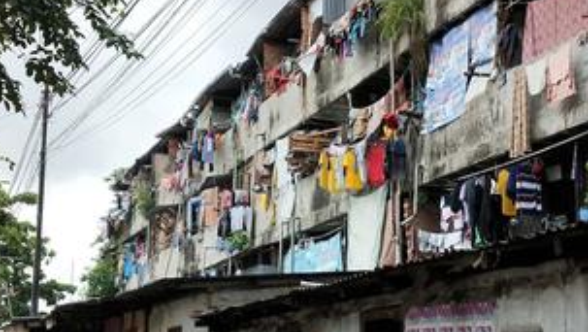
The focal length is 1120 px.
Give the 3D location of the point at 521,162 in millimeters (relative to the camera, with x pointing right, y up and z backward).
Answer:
(3529, 56, -17173)

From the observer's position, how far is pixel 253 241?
31.3 meters

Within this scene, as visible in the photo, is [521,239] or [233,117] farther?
[233,117]

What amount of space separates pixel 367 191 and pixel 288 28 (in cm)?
886

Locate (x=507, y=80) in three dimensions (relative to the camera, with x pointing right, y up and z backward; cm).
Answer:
(344, 137, -1775)

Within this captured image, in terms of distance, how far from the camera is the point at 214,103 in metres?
37.3

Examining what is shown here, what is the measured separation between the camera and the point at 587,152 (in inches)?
643

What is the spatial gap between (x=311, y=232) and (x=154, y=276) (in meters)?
18.1

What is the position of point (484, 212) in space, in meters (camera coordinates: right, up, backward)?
(3.04, -0.75, -17.70)

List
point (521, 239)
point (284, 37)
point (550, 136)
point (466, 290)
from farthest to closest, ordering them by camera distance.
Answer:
point (284, 37)
point (550, 136)
point (466, 290)
point (521, 239)

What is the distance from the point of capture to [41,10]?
9.14 meters

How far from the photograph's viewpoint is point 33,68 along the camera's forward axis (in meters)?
9.21

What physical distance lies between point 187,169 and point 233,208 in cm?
784

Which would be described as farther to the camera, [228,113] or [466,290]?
[228,113]

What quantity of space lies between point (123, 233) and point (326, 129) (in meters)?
26.1

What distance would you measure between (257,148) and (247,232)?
2.36 meters

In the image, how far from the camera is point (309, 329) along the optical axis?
12747 millimetres

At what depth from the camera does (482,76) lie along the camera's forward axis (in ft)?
61.9

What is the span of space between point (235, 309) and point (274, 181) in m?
15.4

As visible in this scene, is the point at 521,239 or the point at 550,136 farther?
the point at 550,136

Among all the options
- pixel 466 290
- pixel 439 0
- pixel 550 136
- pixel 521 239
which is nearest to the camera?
pixel 521 239

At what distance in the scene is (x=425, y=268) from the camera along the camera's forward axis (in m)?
9.04

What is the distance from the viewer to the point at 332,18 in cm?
2601
